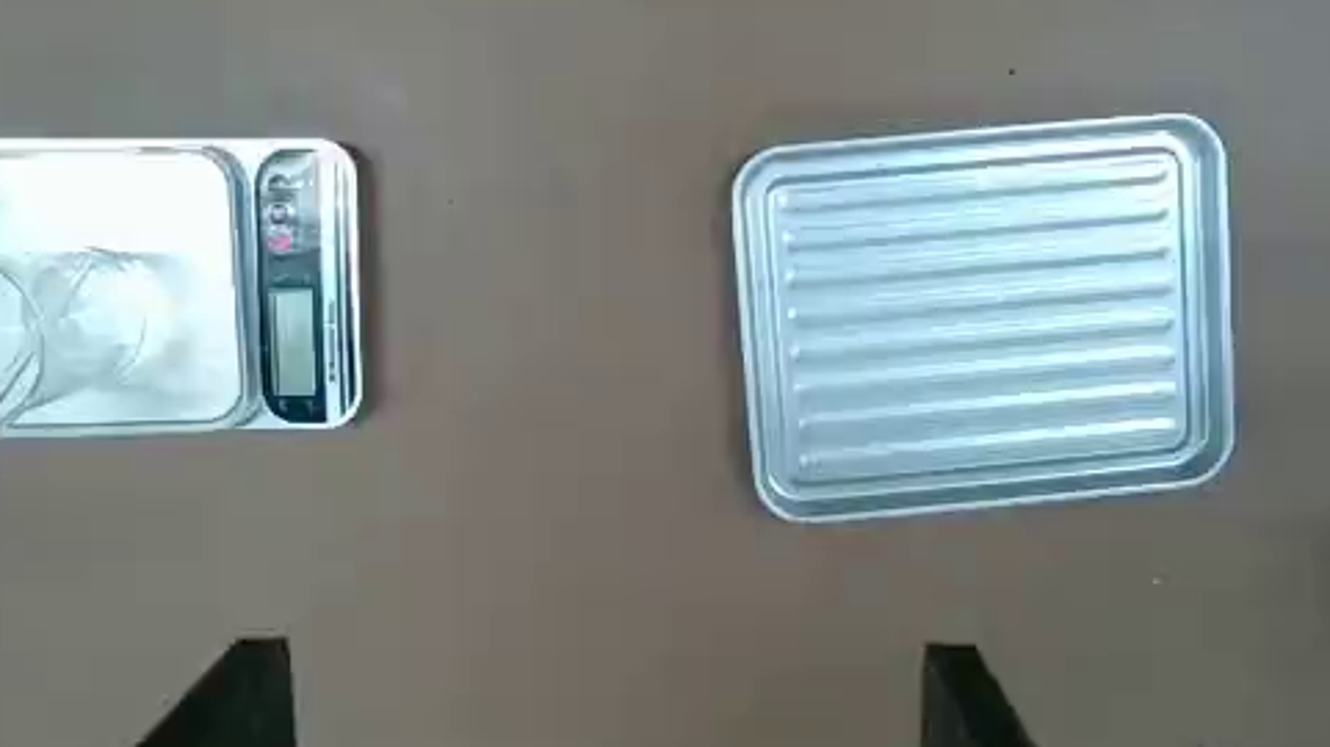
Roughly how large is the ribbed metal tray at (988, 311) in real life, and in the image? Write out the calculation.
True span: about 25.9 cm
Edge pixels: (742, 340), (1229, 298)
Apparent span = sqrt((1229 - 742)^2 + (340 - 298)^2) = 489 px
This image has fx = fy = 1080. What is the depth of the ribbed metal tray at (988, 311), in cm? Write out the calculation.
Distance = focal length * true span / apparent span = 1080 * 25.9 / 489 = 57.2 cm
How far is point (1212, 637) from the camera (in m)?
0.59
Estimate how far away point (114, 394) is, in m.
0.55
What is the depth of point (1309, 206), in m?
0.57
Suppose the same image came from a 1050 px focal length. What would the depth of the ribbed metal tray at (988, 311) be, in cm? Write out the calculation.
Distance = focal length * true span / apparent span = 1050 * 25.9 / 489 = 55.6 cm
